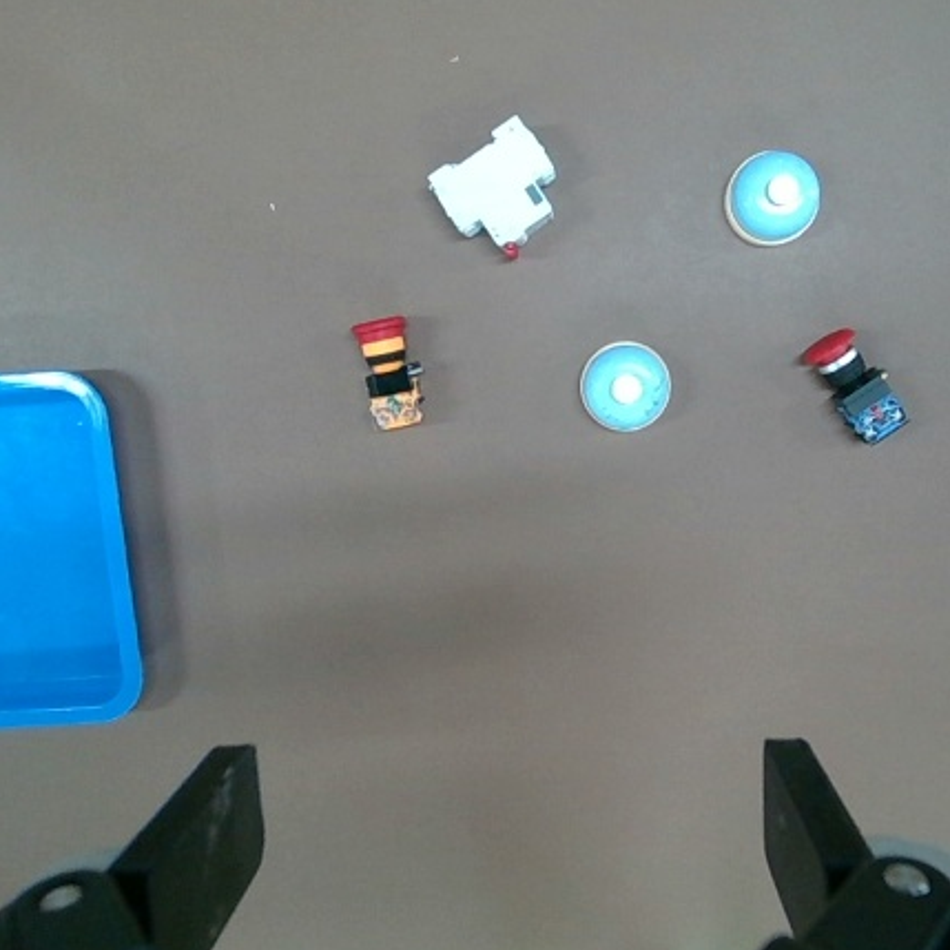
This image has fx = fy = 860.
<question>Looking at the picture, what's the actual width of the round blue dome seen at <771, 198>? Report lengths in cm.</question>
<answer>6.2</answer>
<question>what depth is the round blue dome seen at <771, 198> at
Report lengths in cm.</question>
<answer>57.2</answer>
